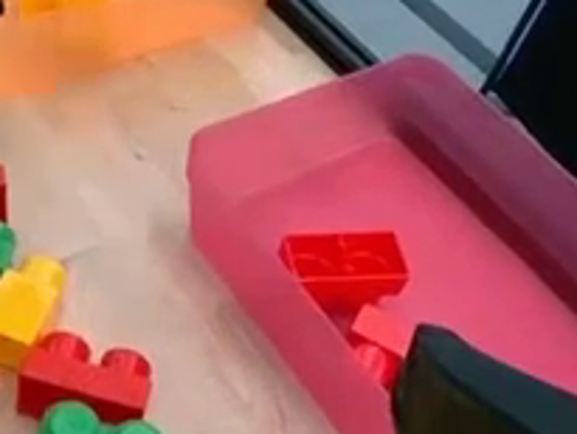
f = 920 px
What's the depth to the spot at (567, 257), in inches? 21.7 inches
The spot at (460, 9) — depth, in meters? 2.206 meters
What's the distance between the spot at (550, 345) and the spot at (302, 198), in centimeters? 16.1 centimeters
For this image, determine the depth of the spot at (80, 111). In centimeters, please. 58.5 centimeters
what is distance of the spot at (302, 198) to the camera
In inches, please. 22.6 inches
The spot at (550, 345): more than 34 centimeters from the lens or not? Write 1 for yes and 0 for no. 1
